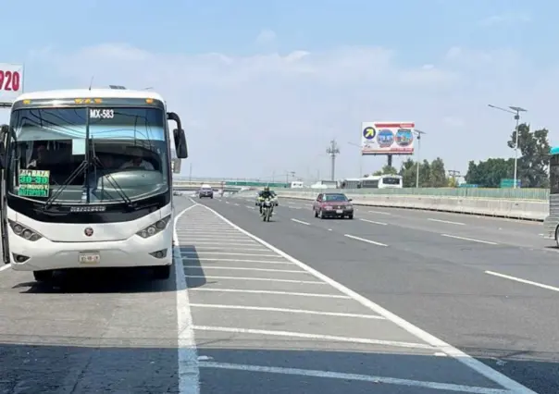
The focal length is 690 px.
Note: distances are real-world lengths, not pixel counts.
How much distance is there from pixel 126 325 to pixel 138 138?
3708 millimetres

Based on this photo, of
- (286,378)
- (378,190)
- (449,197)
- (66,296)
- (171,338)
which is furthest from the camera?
(378,190)

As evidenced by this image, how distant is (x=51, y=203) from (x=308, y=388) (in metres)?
6.09

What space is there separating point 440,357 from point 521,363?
76 centimetres

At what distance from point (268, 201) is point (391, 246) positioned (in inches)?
556

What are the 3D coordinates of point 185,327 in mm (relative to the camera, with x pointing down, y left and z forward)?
(1542, 1106, 8125)

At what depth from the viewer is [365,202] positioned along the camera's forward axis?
225 feet

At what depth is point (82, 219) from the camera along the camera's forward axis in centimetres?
1035

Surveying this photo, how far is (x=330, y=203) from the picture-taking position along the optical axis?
37.9 meters

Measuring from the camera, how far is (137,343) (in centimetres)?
734

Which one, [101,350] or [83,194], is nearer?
[101,350]

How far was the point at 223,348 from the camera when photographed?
7133 millimetres

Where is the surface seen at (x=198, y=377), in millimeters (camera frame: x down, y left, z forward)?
(1577, 706, 6016)

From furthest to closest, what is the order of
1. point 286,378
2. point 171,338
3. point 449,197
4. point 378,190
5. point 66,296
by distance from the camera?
point 378,190, point 449,197, point 66,296, point 171,338, point 286,378

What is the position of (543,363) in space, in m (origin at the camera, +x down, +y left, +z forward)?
(1.61, -2.56, 6.69)

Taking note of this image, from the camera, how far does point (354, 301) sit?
1030cm

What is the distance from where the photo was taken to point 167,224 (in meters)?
10.9

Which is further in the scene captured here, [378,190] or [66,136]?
[378,190]

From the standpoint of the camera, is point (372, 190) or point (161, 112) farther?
point (372, 190)

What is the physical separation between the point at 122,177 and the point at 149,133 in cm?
89

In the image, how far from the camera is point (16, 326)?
8219 millimetres

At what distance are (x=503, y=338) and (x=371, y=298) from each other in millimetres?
3034

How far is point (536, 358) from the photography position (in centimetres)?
688
